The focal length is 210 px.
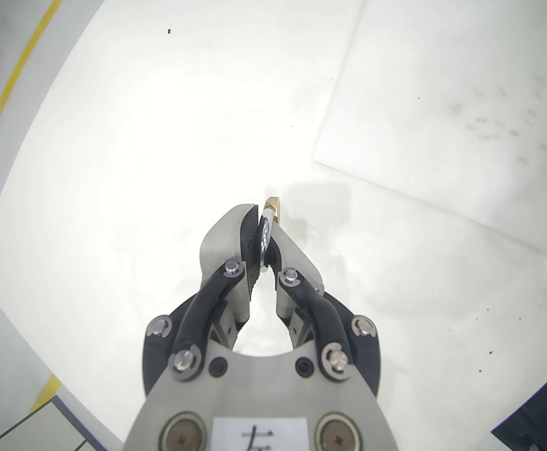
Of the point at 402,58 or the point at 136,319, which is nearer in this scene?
the point at 402,58

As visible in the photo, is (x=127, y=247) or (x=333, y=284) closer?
(x=333, y=284)

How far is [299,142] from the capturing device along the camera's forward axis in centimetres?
16.9

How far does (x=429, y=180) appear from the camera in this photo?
6.20 inches

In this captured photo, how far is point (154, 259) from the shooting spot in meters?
0.200

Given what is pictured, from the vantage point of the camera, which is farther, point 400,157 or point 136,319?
point 136,319

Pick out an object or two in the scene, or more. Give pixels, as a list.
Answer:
- small brass padlock [272,206]

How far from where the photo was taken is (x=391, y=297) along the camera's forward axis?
0.570ft

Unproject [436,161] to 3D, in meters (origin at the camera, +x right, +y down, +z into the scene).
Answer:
(0.135, -0.051, 0.155)

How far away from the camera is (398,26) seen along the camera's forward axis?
0.147 metres

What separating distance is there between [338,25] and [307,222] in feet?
0.529

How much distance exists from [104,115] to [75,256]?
5.99 inches

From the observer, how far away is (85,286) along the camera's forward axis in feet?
0.707

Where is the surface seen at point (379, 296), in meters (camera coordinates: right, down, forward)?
(0.099, 0.062, 0.175)

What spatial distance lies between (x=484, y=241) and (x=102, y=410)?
1.499ft

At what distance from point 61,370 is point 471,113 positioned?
1.691ft

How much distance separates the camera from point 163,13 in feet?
0.563

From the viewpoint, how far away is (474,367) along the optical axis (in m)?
0.172
